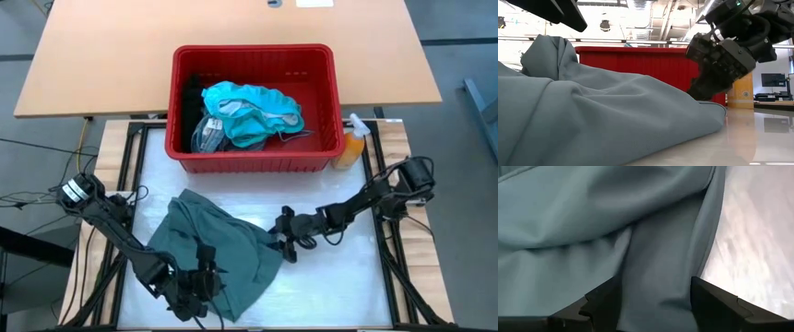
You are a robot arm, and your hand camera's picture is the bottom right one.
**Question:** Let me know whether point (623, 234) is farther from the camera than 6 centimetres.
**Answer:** yes

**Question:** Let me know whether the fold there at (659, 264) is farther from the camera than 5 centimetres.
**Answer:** yes

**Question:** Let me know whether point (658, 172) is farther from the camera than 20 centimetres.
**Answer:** no

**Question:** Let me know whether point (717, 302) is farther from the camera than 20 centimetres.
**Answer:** no

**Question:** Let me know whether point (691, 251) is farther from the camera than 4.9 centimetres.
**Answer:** yes

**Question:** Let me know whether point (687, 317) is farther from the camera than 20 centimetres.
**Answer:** no

